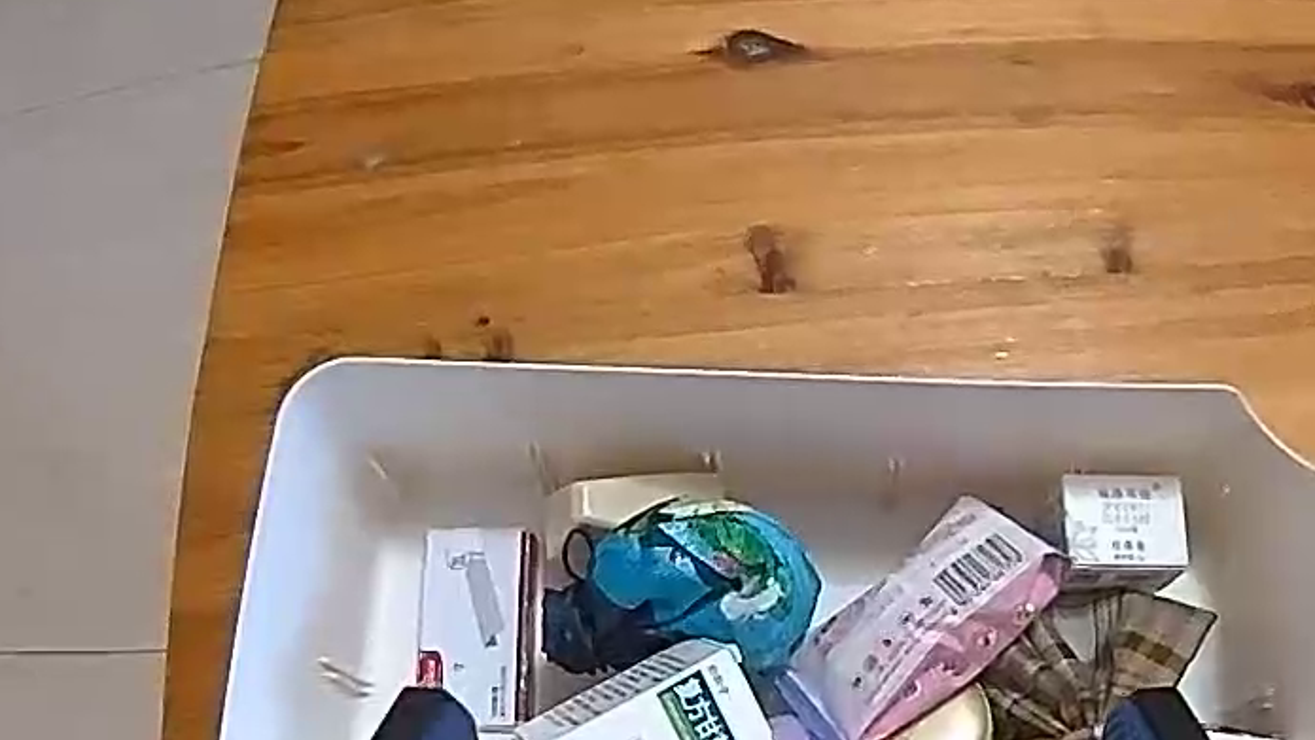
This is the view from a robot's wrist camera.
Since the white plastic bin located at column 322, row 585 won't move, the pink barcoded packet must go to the left in the image to meet it.
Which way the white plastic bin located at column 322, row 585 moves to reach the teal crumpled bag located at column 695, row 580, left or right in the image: right.
